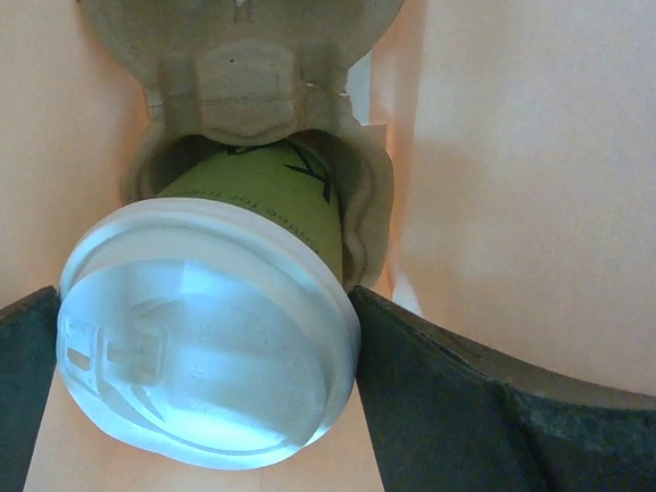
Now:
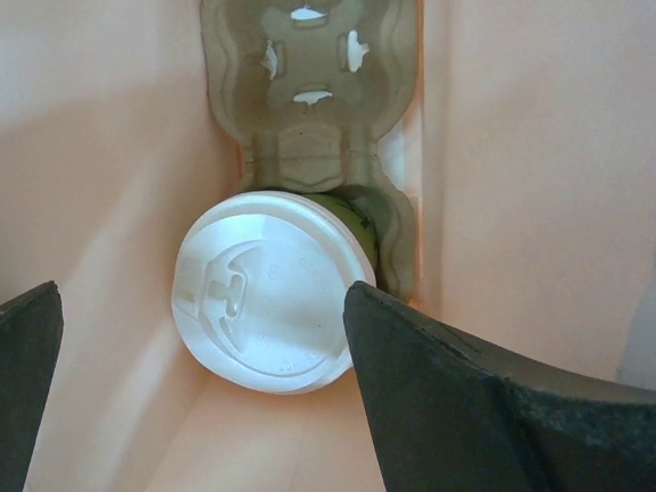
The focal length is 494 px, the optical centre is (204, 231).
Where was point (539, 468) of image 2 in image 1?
on the gripper
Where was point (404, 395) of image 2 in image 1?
on the gripper
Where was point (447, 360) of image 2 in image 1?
on the gripper
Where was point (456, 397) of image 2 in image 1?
on the gripper
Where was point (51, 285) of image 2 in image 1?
moved
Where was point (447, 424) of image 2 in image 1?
on the gripper
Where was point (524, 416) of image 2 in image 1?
on the gripper
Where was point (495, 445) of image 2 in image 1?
on the gripper
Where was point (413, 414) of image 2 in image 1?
on the gripper
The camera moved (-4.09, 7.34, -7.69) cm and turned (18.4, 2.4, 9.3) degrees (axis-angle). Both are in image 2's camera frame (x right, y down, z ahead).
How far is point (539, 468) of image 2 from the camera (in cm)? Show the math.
Same point in image 1: it moves with the camera, so can't triangulate
Depth by eye: about 6.2 cm
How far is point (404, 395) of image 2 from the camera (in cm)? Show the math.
Same point in image 1: it moves with the camera, so can't triangulate
Depth by eye: about 10.4 cm
